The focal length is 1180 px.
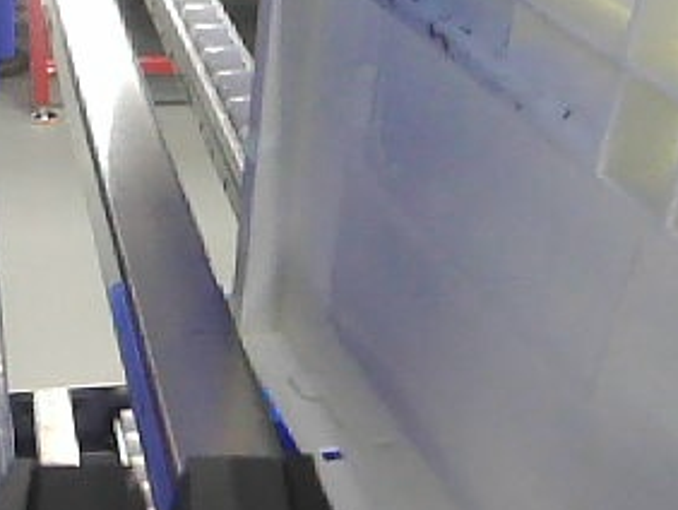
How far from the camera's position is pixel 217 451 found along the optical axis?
1.246 feet

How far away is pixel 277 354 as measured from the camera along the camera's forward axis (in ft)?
1.425

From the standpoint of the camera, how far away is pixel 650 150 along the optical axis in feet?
0.794

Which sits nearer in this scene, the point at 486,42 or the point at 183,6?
the point at 486,42

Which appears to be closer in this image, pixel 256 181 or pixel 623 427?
pixel 623 427

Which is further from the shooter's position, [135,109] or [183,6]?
[183,6]

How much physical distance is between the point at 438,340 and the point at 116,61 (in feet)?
1.163

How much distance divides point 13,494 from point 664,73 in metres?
0.164

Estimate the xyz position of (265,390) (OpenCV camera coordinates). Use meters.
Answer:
(-0.025, 0.047, 0.408)

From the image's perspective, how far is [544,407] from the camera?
0.967 ft

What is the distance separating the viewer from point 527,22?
271mm

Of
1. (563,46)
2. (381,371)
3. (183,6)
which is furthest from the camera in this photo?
(183,6)

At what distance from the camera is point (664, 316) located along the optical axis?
0.815 ft

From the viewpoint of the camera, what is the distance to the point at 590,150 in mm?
258

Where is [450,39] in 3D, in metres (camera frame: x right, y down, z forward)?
(0.028, -0.055, 0.308)

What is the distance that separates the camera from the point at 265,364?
0.432 meters

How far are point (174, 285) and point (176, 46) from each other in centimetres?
37.3

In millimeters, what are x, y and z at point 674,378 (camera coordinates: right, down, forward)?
(65, 24, 248)

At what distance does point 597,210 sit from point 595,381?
0.126 feet

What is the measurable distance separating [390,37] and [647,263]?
0.391 ft

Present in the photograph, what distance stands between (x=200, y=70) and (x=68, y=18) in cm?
11.3

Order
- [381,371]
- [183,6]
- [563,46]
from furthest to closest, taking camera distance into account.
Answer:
[183,6], [381,371], [563,46]

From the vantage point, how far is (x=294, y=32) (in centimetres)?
40.2
